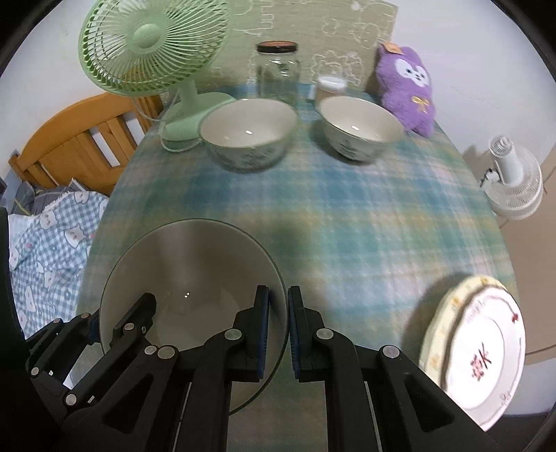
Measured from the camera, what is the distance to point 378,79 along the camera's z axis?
1.056ft

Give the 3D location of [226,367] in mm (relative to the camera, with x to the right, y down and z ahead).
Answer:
(-17, 44, 63)

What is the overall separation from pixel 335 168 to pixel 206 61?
245 millimetres

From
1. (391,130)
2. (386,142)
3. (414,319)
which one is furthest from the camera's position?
(391,130)

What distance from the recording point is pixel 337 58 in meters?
0.34

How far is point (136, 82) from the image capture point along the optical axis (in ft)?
0.59

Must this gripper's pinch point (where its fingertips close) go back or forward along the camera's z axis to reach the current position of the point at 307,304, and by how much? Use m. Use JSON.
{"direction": "forward", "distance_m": 0.070}

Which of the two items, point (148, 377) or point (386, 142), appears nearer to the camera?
point (148, 377)

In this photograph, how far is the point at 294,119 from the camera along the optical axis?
23.2 cm

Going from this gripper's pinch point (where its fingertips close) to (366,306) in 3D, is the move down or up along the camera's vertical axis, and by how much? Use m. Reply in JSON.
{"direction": "down", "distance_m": 0.032}

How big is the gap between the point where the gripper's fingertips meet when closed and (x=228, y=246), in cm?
4.4

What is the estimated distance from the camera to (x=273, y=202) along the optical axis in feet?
0.84

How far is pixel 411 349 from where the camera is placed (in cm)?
16.9

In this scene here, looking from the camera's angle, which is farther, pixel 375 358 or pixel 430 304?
pixel 430 304

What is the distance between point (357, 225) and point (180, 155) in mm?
285

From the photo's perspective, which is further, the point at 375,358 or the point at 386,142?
the point at 386,142

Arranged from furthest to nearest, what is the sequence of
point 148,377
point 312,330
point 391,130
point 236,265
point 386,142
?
point 391,130 > point 386,142 > point 236,265 > point 312,330 > point 148,377

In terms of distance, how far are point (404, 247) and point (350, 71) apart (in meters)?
0.42

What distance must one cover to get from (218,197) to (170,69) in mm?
194

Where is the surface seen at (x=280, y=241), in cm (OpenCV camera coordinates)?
(0.5, 0.3, 23.1)

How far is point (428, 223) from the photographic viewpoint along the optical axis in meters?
0.24

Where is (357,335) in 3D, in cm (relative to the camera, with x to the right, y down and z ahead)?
(7.8, 9.4, 18.2)

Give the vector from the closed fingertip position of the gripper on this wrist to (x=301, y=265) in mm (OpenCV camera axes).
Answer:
(24, -9, 89)

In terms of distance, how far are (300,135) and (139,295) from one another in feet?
1.04

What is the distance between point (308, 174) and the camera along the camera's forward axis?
0.911 ft

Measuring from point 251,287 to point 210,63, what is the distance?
303mm

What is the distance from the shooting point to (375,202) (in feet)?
0.84
